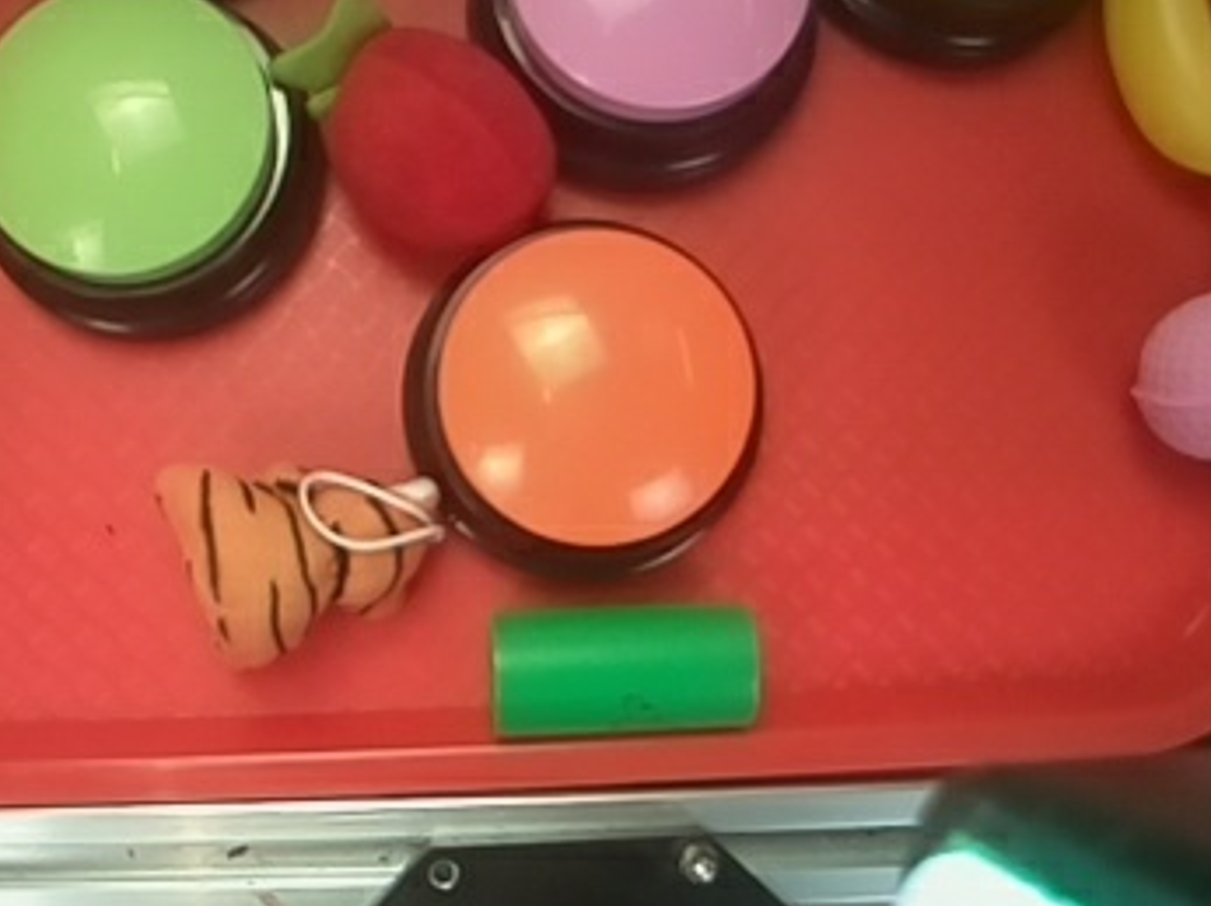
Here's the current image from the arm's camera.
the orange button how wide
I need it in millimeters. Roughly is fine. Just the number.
81
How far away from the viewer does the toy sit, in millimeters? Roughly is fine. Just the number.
250
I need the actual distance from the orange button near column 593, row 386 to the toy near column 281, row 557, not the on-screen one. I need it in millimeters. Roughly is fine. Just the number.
78
